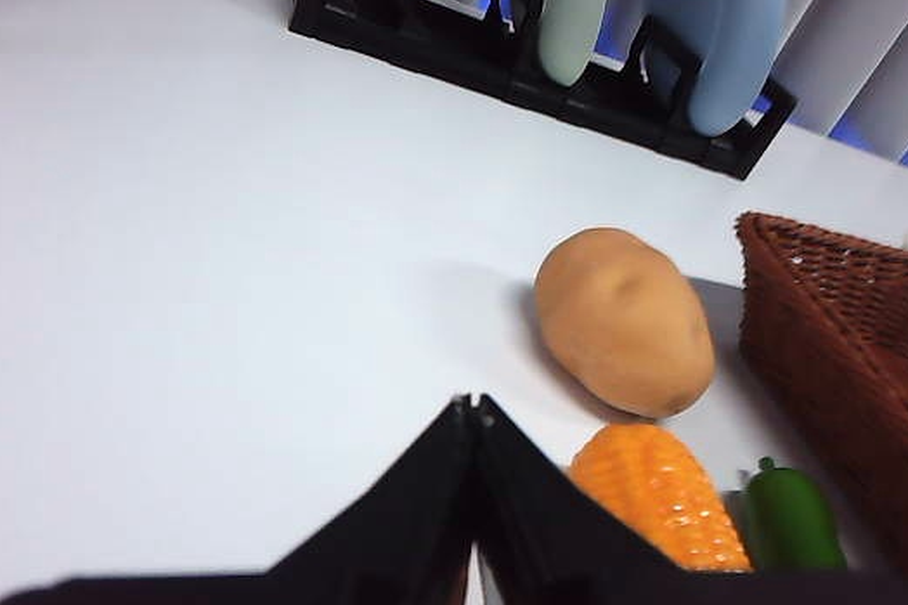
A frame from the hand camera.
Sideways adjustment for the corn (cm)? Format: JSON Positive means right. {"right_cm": 4.9}
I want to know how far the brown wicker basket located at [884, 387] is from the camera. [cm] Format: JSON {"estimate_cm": 31.5}
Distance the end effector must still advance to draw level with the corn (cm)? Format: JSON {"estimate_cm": 8.7}
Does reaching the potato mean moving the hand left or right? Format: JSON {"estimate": "right"}
